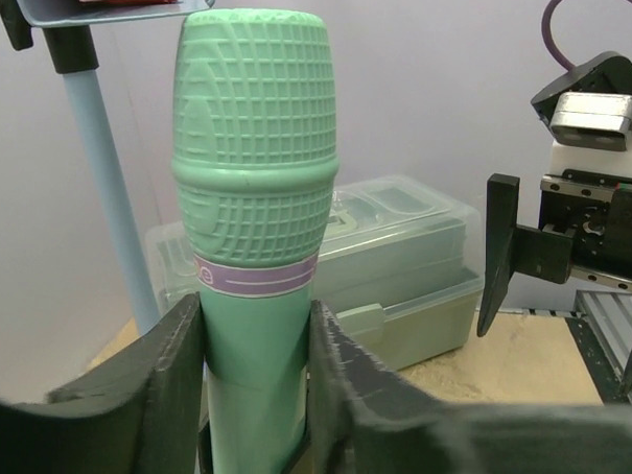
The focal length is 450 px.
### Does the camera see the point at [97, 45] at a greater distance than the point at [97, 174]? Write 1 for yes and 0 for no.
1

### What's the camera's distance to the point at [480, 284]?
Around 60.2 centimetres.

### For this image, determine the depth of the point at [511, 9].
Around 60.3 centimetres.

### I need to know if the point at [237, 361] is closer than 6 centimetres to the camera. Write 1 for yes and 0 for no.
0

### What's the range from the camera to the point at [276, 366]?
Around 12.8 centimetres.

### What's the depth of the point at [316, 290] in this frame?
Around 51.2 centimetres.

